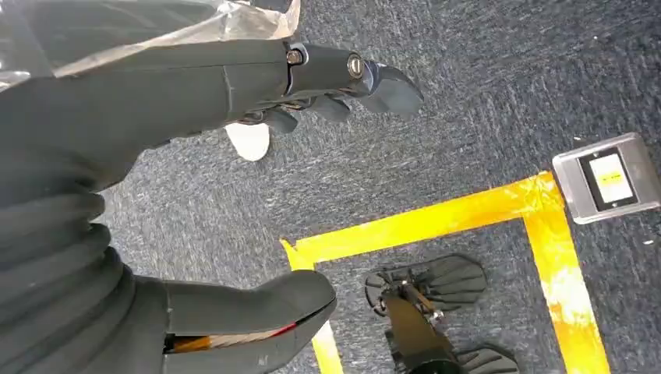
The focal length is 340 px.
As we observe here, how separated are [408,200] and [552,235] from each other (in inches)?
9.74

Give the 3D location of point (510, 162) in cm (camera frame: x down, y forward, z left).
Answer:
(-4.5, 56.7, -29.7)

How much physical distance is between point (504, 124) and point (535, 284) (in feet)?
0.919

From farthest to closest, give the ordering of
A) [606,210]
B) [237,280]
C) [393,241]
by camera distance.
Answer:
[237,280] → [393,241] → [606,210]

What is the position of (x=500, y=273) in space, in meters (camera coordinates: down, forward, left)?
(0.151, 0.589, -0.292)

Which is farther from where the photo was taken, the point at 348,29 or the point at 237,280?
the point at 237,280

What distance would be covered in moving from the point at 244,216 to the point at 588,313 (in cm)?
71.7

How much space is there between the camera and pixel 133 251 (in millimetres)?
1029

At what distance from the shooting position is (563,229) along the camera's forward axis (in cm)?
54.4

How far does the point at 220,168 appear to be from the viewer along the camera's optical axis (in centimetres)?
85.1

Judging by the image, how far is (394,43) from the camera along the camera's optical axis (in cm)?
63.4

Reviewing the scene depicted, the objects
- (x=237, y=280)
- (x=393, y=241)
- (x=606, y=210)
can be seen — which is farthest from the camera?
(x=237, y=280)

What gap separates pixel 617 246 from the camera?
51.7 centimetres

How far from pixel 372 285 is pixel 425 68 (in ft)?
1.429

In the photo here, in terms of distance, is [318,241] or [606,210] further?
[318,241]

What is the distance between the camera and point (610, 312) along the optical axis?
1.734 feet

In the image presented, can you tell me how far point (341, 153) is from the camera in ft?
2.302

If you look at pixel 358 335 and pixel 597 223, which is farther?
pixel 358 335

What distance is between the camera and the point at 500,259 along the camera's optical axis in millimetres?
587

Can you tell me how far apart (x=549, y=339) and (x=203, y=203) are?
81.6cm

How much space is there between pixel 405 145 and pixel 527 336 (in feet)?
1.324

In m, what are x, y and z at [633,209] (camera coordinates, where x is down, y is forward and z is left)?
(0.032, 0.502, -0.452)

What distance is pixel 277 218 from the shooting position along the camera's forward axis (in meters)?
0.789
